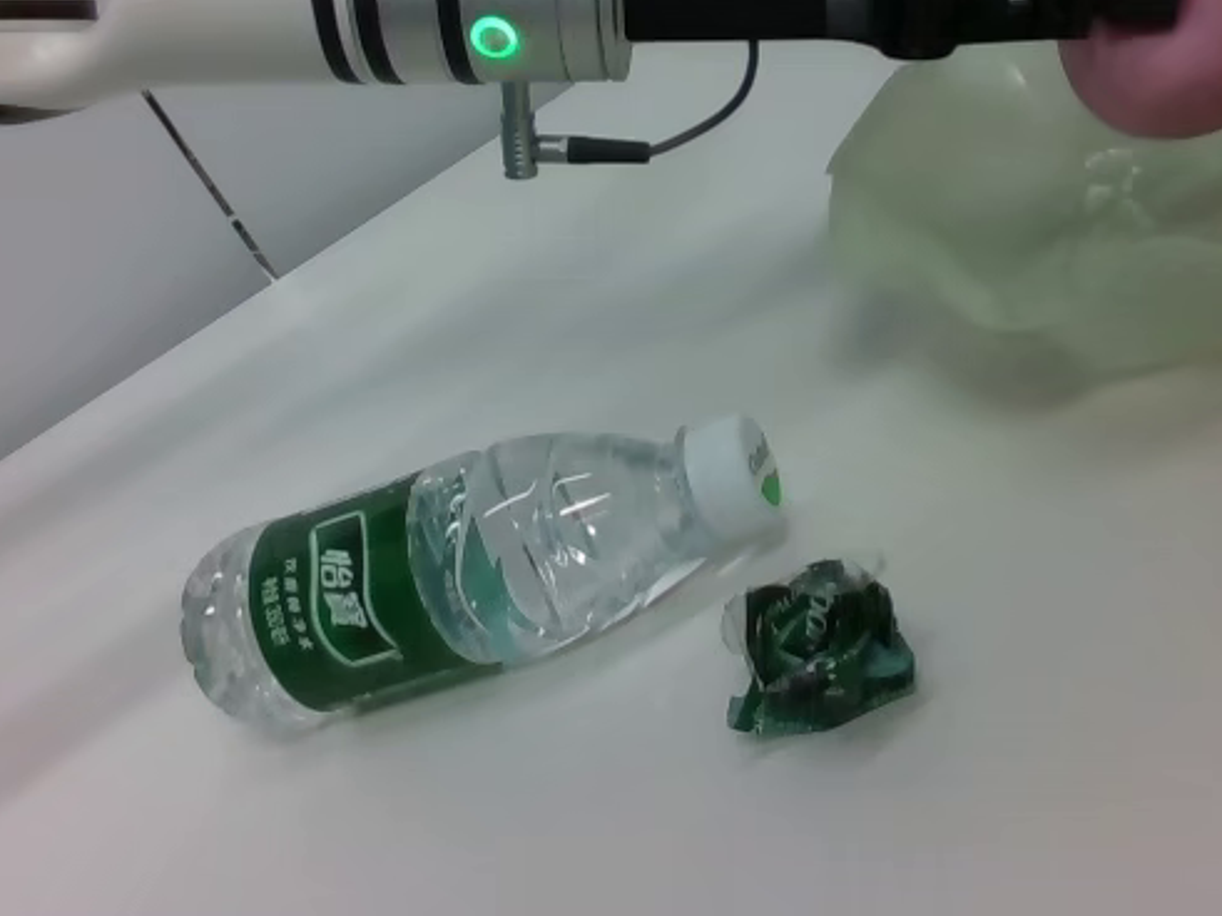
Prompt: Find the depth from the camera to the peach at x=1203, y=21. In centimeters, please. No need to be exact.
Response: 37 centimeters

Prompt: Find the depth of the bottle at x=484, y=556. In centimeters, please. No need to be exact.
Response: 41 centimeters

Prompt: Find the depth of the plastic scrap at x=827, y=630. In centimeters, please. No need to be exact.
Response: 36 centimeters

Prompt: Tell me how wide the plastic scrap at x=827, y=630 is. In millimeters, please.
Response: 38 millimeters

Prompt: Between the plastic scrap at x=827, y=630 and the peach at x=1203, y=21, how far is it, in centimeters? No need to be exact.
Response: 17 centimeters

